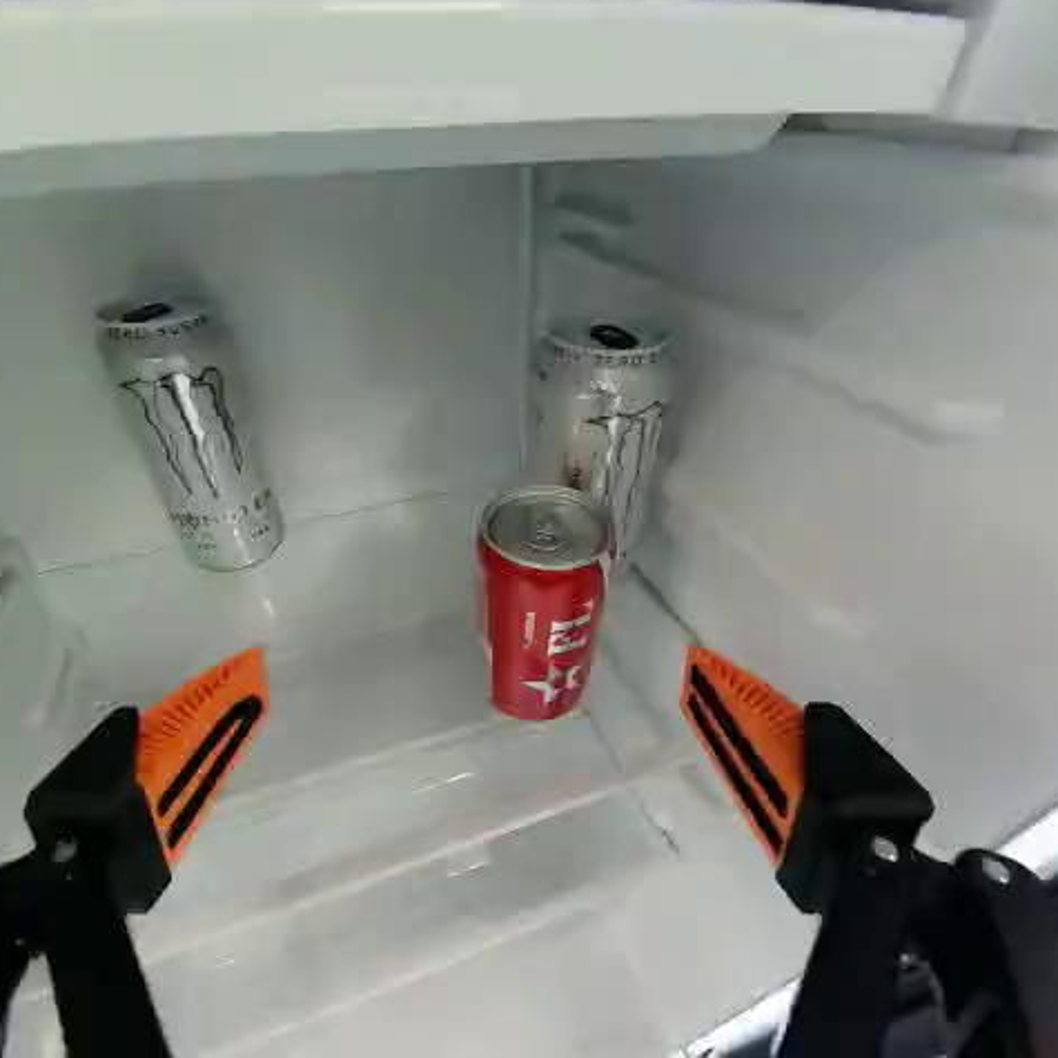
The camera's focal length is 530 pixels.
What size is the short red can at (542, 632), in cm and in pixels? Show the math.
Real span ≈ 10.8 cm
Endpoints: (542, 486), (542, 718)
Span in the image = 718 - 486 = 232 px
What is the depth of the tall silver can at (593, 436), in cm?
24.2
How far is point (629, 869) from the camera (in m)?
0.367
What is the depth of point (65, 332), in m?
0.297
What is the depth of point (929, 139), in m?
0.141
